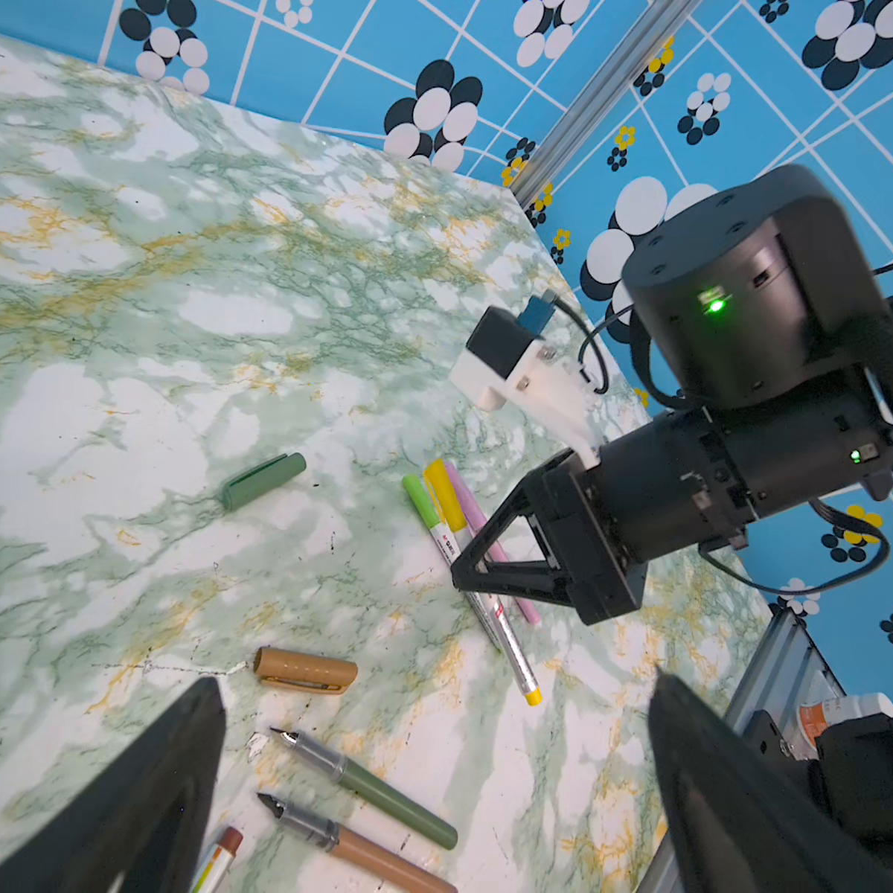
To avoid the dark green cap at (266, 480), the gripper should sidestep right.
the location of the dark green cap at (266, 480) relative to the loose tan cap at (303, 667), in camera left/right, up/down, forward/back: 0.034 m left, 0.091 m up and 0.041 m forward
